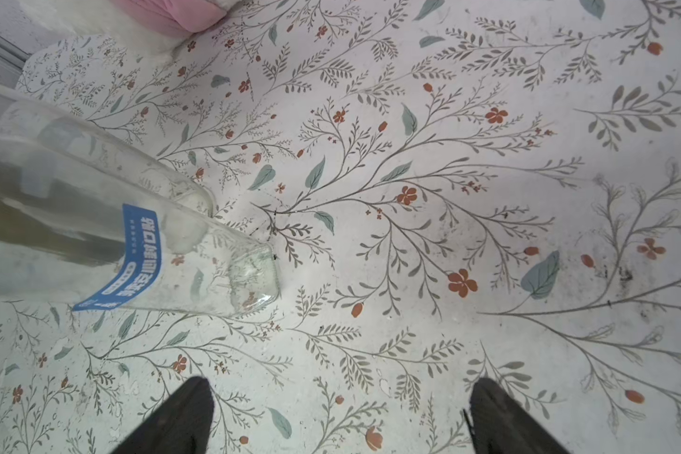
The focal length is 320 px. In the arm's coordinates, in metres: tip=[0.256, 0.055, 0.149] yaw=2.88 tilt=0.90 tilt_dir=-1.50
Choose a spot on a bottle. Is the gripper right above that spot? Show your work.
Bottle: at (13, 222)
Where the gripper would land: (421, 371)
Gap right in the picture ≈ -0.131 m
Gap up in the picture ≈ 0.058 m
Picture right, in the arm's axes = (cos(yaw), sin(yaw)) = (cos(2.88), sin(2.88)) = (-0.966, 0.259)
Picture up, in the arm's axes = (-sin(yaw), cos(yaw)) = (-0.259, -0.966)
Move = gap right · picture right + gap up · picture up = -0.131 · (-0.966, 0.259) + 0.058 · (-0.259, -0.966) = (0.112, -0.090) m
Goal = tip + move = (0.256, 0.055) + (0.112, -0.090) = (0.368, -0.035) m
Length of the move = √(0.112² + (-0.090)²) = 0.144 m
Lined up (within 0.02 m)? 0.144 ≥ 0.02, so no
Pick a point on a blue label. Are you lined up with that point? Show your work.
Blue label: at (135, 277)
Where the gripper would land: (421, 371)
Gap right in the picture ≈ -0.125 m
Gap up in the picture ≈ 0.045 m
Picture right, in the arm's axes = (cos(yaw), sin(yaw)) = (cos(2.88), sin(2.88)) = (-0.966, 0.259)
Picture up, in the arm's axes = (-sin(yaw), cos(yaw)) = (-0.259, -0.966)
Move = gap right · picture right + gap up · picture up = -0.125 · (-0.966, 0.259) + 0.045 · (-0.259, -0.966) = (0.109, -0.076) m
Goal = tip + move = (0.256, 0.055) + (0.109, -0.076) = (0.365, -0.021) m
Length of the move = √(0.109² + (-0.076)²) = 0.133 m
Lined up (within 0.02 m)? 0.133 ≥ 0.02, so no
